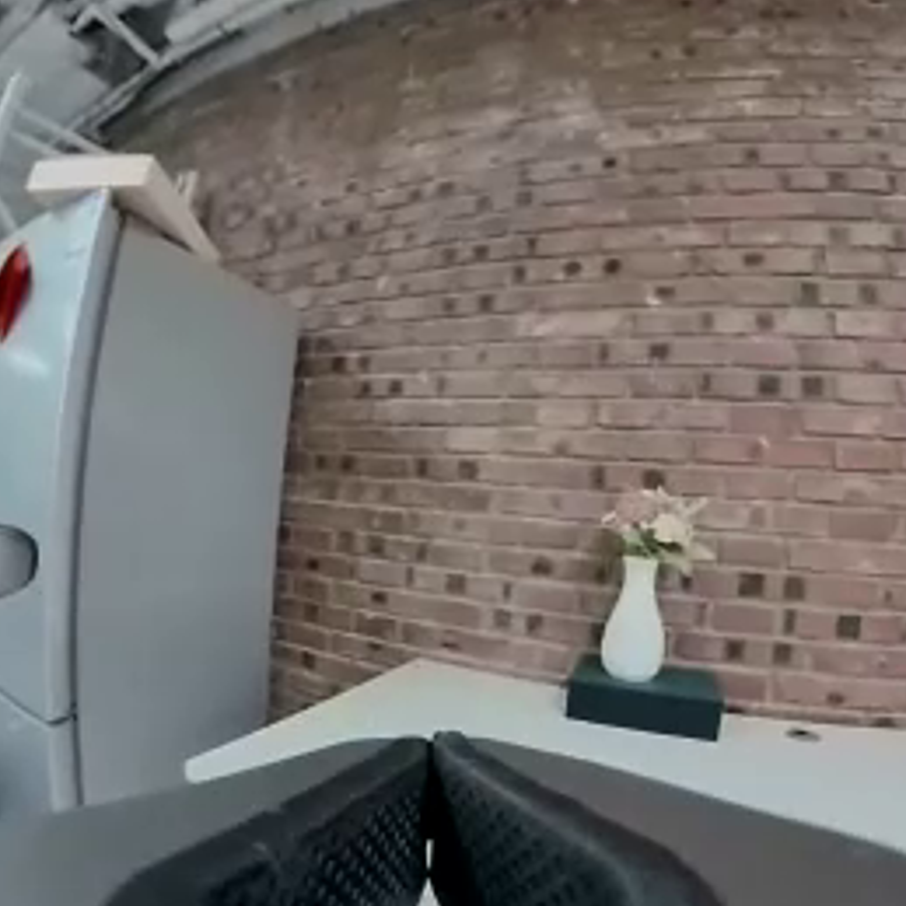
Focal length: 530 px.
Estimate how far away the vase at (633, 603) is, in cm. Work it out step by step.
Real size ≈ 20.5 cm
Edges: (633, 557), (633, 680)
Apparent size = 680 - 557 = 123 px
Depth = focal length × real size / apparent size = 530 × 20.5 / 123 = 88.3 cm
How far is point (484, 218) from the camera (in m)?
1.155
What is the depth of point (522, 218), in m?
1.116
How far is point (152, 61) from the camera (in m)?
1.582
